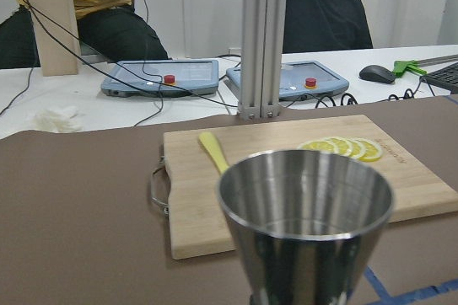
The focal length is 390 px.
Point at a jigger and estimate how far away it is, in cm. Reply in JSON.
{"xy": [308, 212], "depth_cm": 14.1}
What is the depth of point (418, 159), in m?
0.563
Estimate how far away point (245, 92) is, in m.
0.626
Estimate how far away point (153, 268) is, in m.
0.362
